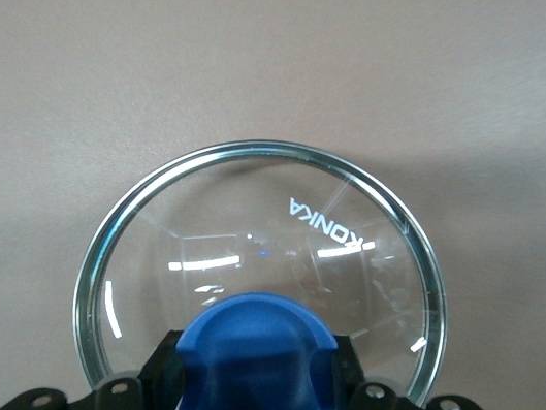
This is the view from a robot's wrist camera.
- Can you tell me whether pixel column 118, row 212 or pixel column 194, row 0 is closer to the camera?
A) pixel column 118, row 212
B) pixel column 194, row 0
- A
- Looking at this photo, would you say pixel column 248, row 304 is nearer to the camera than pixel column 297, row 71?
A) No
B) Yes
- B
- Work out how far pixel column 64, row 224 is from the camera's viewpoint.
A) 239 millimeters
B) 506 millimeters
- A
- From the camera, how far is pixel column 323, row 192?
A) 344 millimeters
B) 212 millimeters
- B
